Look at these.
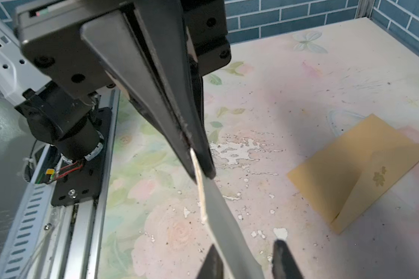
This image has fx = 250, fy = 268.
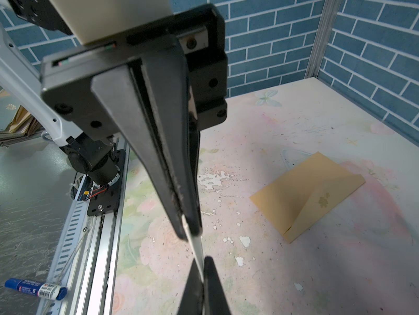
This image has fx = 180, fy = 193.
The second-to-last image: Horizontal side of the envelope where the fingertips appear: left
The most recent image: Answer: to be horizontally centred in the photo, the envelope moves left.
